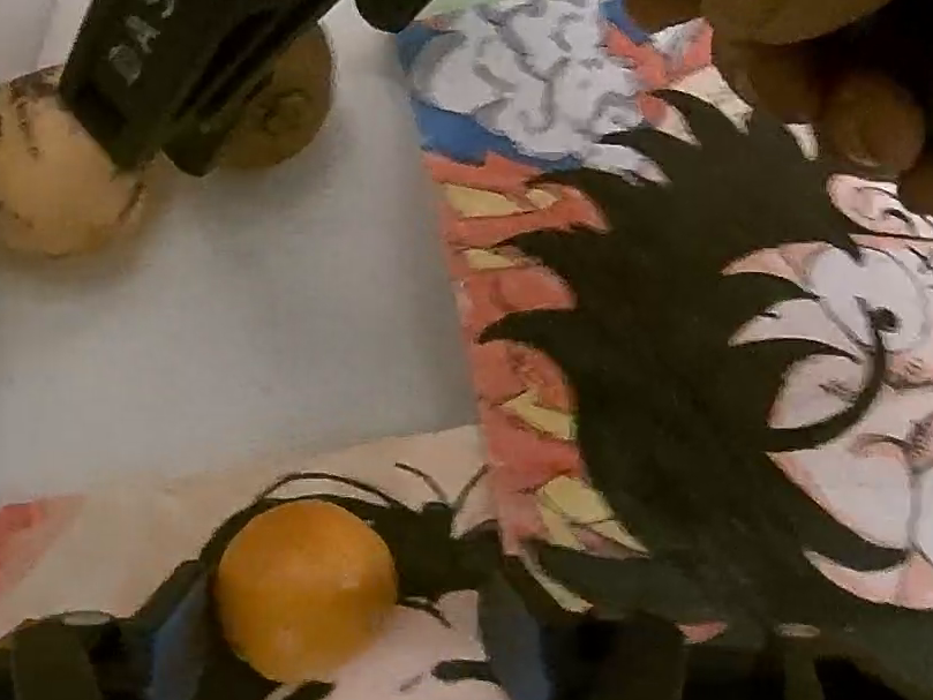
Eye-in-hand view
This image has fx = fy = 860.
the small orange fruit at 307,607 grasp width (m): 0.035
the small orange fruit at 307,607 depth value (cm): 14.8
